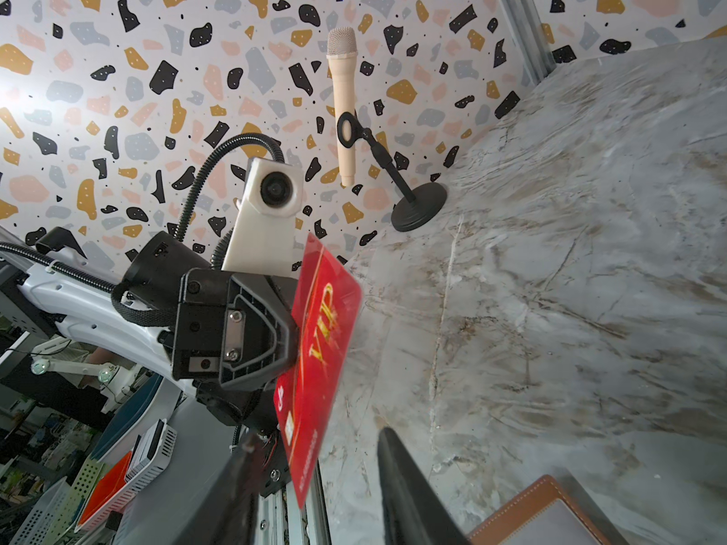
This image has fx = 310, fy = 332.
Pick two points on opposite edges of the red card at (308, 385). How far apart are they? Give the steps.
Actual span ~ 8.3 cm
Opposite edges: (290, 470), (336, 259)
Span in the image = sqrt((336 - 290)**2 + (470 - 259)**2) = 216 px
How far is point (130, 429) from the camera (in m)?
0.719
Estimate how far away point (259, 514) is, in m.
0.396
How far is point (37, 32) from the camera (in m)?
0.514
